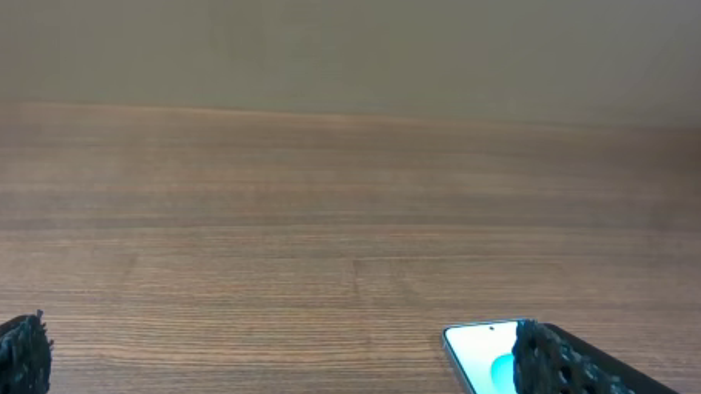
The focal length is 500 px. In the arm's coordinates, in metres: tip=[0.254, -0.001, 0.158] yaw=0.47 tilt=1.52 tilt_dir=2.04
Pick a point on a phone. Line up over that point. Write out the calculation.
Phone: pixel (478, 343)
Where the gripper would land: below the picture
Offset right in the picture ≈ 0.127 m
Offset up in the picture ≈ 0.152 m
Picture right, in the arm's axes = (cos(yaw), sin(yaw)) = (cos(0.47), sin(0.47)) = (0.892, 0.453)
Picture up, in the arm's axes = (-sin(yaw), cos(yaw)) = (-0.453, 0.892)
Move = offset right · picture right + offset up · picture up = 0.127 · (0.892, 0.453) + 0.152 · (-0.453, 0.892) = (0.044, 0.193) m
New position = tip + move = (0.254, -0.001) + (0.044, 0.193) = (0.298, 0.192) m
Distance to move = √(0.044² + 0.193²) = 0.198 m
Lined up before the move (within 0.02 m)? 0.198 ≥ 0.02, so no
